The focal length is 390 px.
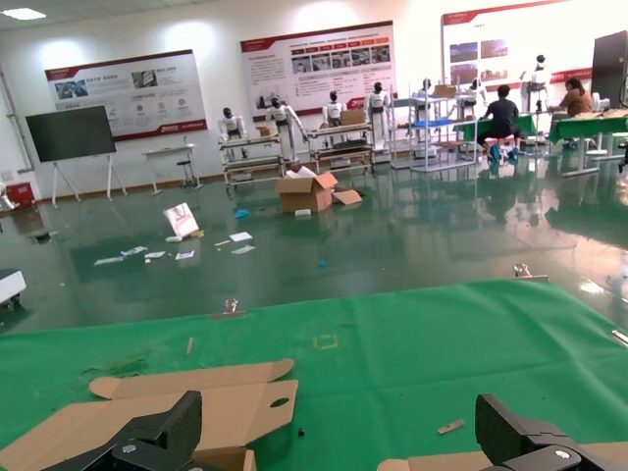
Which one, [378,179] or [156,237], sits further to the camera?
[378,179]

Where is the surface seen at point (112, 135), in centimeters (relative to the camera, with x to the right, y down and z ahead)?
(-319.0, -159.7, 597.3)

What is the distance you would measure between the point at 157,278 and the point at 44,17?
16.212ft

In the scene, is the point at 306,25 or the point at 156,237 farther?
the point at 306,25

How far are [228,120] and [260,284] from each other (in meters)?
4.286

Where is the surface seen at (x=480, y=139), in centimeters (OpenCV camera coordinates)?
(245.4, -146.7, 572.1)

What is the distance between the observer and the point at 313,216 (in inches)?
181.36

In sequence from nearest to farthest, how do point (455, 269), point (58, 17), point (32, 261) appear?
point (455, 269) → point (32, 261) → point (58, 17)

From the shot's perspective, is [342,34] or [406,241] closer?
[406,241]

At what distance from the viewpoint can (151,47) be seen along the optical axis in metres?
5.924

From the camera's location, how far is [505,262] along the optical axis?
2879 millimetres

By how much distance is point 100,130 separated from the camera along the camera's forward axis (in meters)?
5.906

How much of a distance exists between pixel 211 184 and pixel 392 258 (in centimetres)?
485.9

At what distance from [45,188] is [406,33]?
639.6 centimetres

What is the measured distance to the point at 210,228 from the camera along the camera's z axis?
457.9 centimetres

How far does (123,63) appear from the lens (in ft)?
19.297

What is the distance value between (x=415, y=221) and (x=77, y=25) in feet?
18.815

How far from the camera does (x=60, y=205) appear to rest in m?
6.464

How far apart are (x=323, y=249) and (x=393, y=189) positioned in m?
2.412

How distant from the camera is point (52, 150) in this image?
581.6cm

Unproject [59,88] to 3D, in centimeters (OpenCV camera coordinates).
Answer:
(-393.2, -228.4, 582.0)

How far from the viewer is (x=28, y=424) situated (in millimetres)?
523

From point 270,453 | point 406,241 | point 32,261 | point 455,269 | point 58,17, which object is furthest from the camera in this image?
point 58,17
